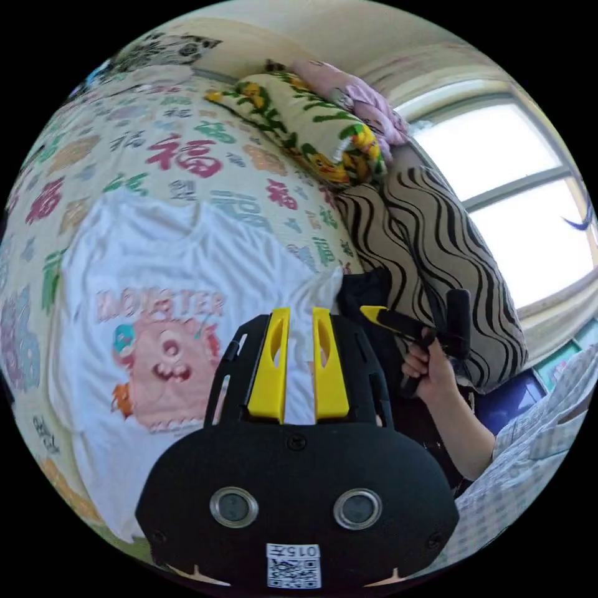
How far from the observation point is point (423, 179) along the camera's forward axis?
0.59 meters

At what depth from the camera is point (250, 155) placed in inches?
18.67

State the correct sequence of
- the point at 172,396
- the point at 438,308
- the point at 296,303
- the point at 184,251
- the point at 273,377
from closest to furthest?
the point at 273,377, the point at 172,396, the point at 184,251, the point at 296,303, the point at 438,308

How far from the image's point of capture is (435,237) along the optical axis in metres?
0.58

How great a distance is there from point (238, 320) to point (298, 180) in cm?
65.0

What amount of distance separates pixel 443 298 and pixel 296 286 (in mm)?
632

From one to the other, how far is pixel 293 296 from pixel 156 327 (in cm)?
29.9

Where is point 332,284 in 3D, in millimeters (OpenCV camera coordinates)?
(78, -55, 444)

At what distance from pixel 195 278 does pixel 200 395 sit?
0.20 metres

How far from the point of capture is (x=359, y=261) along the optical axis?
779 mm

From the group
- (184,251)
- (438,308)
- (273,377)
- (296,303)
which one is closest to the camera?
(273,377)

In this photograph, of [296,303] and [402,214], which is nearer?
[296,303]

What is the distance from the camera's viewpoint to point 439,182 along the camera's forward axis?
567 mm

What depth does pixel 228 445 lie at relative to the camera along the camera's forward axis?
4.3 cm

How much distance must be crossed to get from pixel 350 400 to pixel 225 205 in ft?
1.49

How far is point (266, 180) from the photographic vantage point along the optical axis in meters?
0.49

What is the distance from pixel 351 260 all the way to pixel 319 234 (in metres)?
0.20

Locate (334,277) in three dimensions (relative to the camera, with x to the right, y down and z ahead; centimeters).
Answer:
(8.2, -7.4, 44.8)

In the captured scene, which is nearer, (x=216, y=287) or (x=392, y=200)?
(x=216, y=287)

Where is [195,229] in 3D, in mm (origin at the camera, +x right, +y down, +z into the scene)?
(-216, -154, 295)

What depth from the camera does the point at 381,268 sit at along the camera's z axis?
57.4cm

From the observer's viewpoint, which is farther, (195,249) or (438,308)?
(438,308)

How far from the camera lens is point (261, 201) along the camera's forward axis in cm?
44.6
